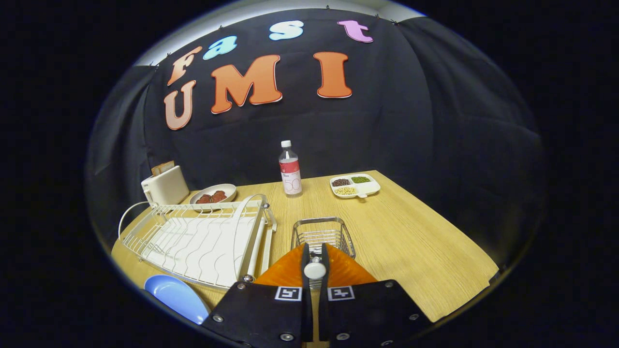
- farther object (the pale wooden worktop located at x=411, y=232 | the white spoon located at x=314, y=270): the pale wooden worktop
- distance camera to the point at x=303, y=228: 32.7 cm
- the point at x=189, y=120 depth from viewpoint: 55.5 cm
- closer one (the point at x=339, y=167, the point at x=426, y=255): the point at x=426, y=255
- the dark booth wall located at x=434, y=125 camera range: 50.8 cm
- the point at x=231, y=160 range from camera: 65.8 cm
